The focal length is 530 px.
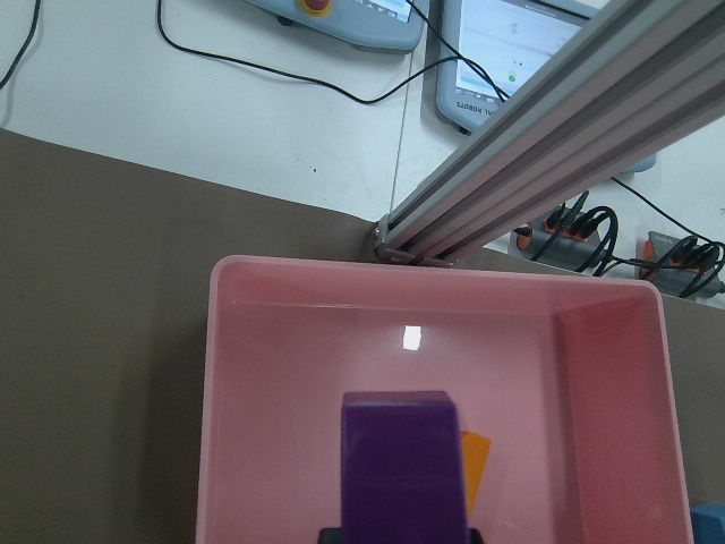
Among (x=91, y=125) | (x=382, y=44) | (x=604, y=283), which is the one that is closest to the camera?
(x=604, y=283)

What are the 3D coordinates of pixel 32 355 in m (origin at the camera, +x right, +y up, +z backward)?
(-0.224, -0.054, -0.355)

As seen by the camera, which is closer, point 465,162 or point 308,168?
point 465,162

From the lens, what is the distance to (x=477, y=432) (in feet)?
1.424

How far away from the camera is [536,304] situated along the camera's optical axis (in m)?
0.438

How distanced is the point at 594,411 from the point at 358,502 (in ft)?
1.187

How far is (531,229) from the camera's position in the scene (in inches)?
23.25

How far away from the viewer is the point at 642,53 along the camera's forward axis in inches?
7.44

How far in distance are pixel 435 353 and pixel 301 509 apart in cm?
15.9

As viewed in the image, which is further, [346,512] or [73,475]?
[73,475]

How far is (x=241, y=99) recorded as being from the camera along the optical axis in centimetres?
55.9

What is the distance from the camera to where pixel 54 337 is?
14.25 inches

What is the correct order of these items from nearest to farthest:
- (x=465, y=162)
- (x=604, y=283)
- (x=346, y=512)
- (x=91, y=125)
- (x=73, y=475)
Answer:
(x=346, y=512)
(x=465, y=162)
(x=73, y=475)
(x=604, y=283)
(x=91, y=125)

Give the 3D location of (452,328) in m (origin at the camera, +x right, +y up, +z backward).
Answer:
(0.076, -0.045, -0.449)

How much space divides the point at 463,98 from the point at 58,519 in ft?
1.786

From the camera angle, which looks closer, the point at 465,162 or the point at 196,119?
the point at 465,162

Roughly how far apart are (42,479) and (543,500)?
0.375m

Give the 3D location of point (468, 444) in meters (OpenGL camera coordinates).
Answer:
(0.079, -0.127, -0.394)

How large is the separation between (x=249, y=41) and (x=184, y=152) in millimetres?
151

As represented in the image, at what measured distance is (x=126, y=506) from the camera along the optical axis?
1.150ft

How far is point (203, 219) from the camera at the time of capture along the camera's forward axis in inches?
16.14

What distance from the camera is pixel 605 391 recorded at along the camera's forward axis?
43.2cm

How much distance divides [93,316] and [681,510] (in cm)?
43.0
